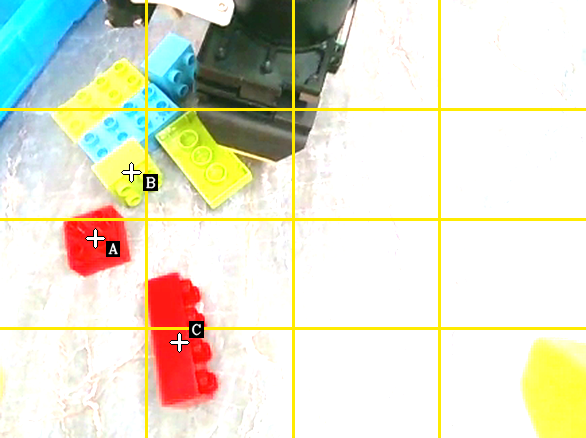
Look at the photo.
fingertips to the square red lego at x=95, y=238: 0.235m
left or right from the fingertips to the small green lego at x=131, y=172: left
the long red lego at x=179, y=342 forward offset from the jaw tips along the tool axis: 0.130m
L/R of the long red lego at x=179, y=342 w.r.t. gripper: left
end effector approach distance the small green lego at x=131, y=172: 0.212m
